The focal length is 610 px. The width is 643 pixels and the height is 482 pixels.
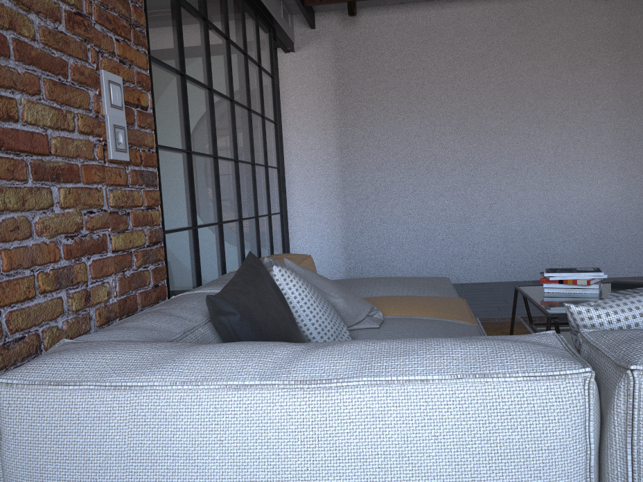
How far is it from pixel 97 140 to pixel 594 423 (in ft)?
4.75

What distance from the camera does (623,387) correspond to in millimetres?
935

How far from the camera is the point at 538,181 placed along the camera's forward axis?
5889 mm

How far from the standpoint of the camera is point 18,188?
138 cm

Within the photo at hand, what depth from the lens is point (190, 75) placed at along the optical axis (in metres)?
3.15

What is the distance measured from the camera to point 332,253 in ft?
20.4

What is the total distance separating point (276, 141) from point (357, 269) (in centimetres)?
169

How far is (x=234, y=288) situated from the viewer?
166cm

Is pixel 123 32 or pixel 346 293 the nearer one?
pixel 123 32

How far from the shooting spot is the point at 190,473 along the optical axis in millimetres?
999

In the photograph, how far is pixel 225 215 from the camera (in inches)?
142

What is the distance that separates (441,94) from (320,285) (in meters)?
4.10

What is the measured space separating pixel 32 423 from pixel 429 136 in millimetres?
5351

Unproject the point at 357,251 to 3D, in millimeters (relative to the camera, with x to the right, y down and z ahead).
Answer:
(360, 109, 6184)

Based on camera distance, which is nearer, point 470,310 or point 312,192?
point 470,310

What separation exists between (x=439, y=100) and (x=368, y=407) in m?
5.35

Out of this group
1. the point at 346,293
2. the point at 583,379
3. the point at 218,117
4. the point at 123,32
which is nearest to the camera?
the point at 583,379

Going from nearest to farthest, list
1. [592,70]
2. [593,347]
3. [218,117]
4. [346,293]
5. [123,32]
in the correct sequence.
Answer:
[593,347] < [123,32] < [346,293] < [218,117] < [592,70]

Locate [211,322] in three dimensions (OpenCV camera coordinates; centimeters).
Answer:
(-29, 22, 163)

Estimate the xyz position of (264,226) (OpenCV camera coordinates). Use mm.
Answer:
(-425, -105, 4577)

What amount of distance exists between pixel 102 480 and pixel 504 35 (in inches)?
226

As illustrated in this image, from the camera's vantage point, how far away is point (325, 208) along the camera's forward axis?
6.19 meters

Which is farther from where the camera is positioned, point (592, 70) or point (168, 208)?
point (592, 70)
